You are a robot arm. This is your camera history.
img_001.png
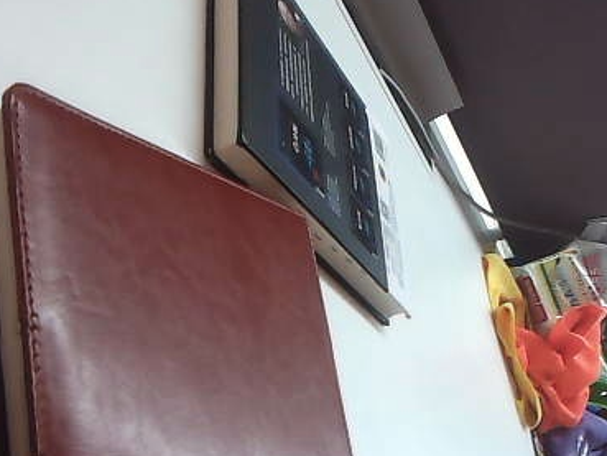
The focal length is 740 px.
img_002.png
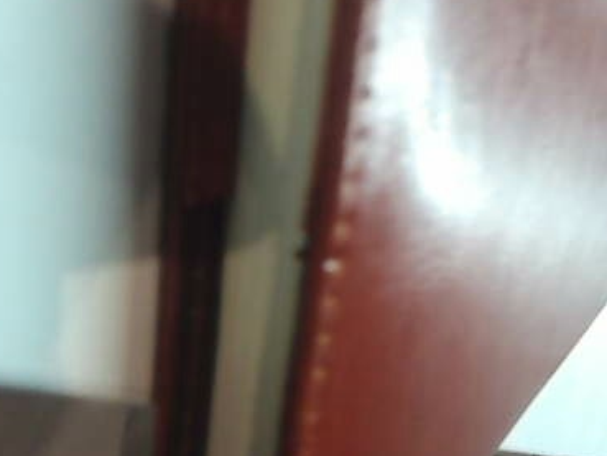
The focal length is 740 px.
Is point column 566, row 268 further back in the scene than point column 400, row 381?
yep
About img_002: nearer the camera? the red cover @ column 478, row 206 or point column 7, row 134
point column 7, row 134
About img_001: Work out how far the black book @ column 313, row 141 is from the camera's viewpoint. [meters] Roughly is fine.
approximately 0.47 metres
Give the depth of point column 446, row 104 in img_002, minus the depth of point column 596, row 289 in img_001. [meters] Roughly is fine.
-1.02 metres
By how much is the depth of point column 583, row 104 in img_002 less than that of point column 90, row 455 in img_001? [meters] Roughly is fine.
0.09 metres
